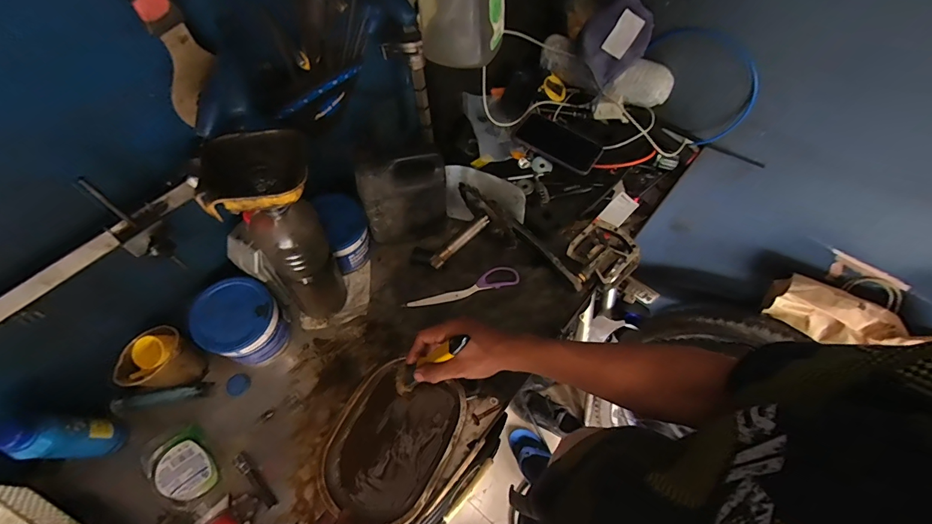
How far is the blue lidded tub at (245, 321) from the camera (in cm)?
58.4
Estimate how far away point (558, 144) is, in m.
0.73
